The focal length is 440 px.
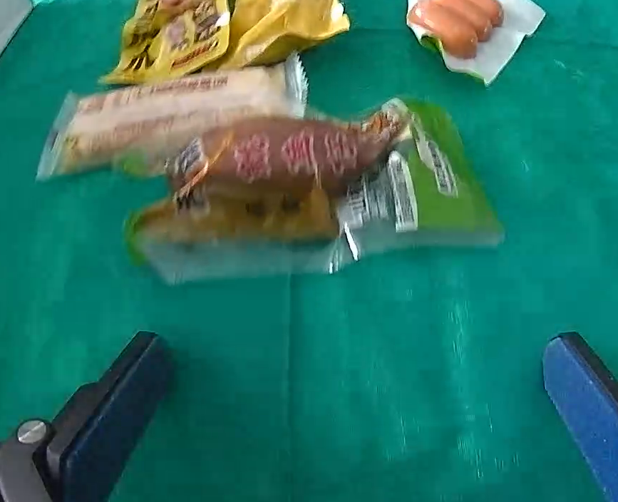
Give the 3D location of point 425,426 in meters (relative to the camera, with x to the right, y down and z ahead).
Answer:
(0.029, 0.046, 0.105)

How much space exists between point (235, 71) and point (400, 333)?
117mm

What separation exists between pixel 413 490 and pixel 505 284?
65 mm

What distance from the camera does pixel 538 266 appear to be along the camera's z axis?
12.3 cm

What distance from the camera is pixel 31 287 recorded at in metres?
0.136

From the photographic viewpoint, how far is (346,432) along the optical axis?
0.348ft

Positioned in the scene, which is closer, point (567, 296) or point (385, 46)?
point (567, 296)

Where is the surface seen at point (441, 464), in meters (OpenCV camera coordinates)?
(0.032, 0.055, 0.099)

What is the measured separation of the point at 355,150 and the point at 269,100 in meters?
0.045

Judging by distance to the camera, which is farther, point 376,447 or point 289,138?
point 289,138

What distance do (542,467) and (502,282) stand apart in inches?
2.22

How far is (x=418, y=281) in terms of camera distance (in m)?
0.125

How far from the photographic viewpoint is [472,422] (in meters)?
0.103

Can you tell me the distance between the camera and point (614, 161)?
14.0 cm

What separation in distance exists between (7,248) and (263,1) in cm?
16.3

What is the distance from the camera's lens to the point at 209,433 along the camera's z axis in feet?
0.358

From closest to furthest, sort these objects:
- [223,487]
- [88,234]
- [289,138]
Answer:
1. [223,487]
2. [289,138]
3. [88,234]

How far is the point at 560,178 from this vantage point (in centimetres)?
13.8

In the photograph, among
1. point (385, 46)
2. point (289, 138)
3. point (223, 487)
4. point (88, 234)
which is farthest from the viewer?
point (385, 46)

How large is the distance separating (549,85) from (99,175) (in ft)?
0.637

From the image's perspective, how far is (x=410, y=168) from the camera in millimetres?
128

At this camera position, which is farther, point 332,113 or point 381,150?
point 332,113

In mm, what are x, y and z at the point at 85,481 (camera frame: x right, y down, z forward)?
(-44, 45, 69)
